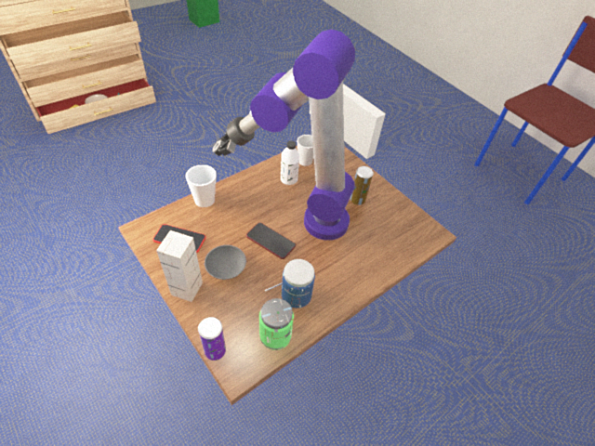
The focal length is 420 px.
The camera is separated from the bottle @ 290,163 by 1.36 meters.
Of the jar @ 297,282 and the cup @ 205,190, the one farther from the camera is the cup.
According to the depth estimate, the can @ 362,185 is 1.32 meters from the camera.
